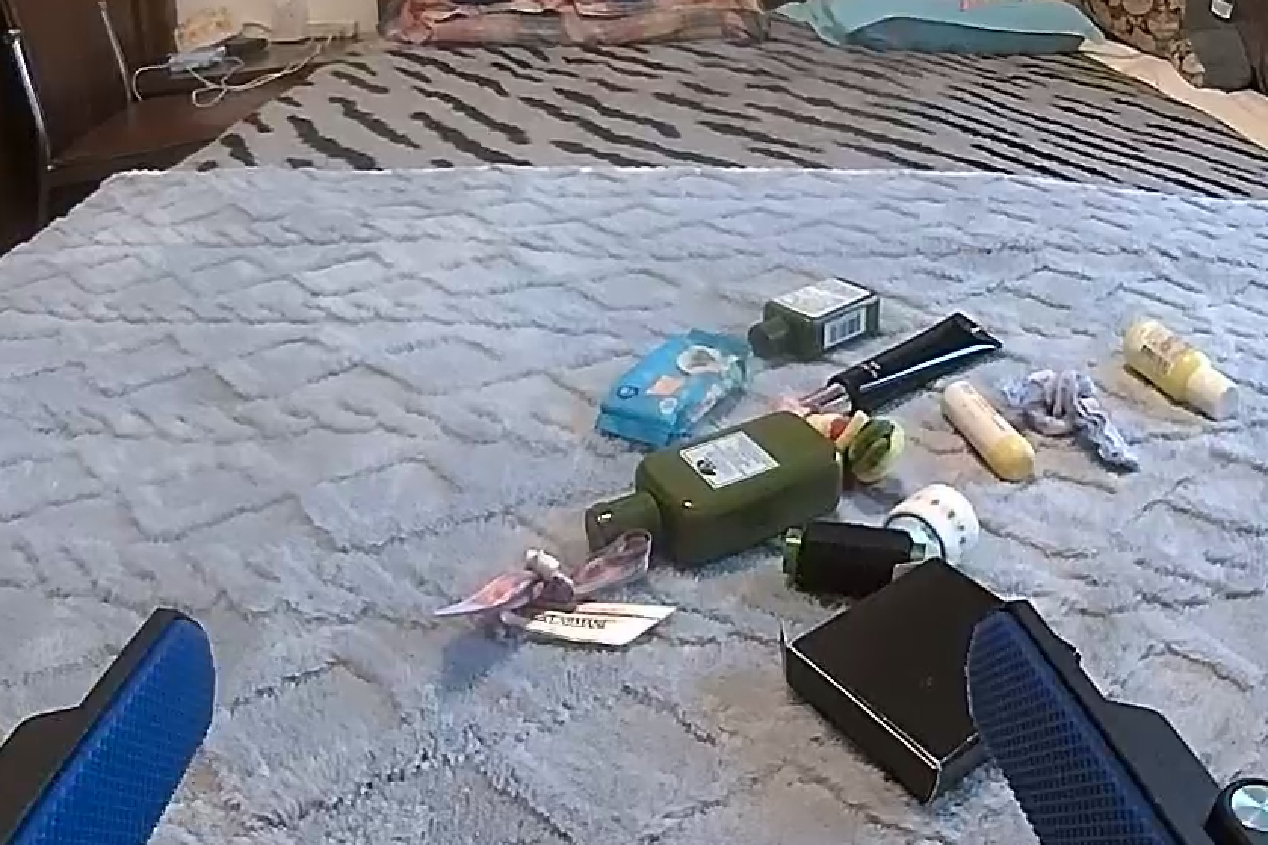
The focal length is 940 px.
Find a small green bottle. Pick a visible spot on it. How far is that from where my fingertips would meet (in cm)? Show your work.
Where the fingertips would meet: pixel (596, 597), depth ≈ 13.1 cm
Small green bottle: pixel (726, 495), depth ≈ 35.6 cm
Ahead = object depth - fingertip depth = 35.6 - 13.1 = 22.5 cm
Right of the fingertips ≈ 5.0 cm
Down from the fingertips ≈ 2.0 cm
Distance = sqrt(ahead^2 + right^2 + down^2) = sqrt(22.5^2 + 5.0^2 + 2.0^2) = 23.1 cm
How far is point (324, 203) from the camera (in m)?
0.754
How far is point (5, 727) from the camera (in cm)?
26.8
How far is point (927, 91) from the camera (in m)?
1.230
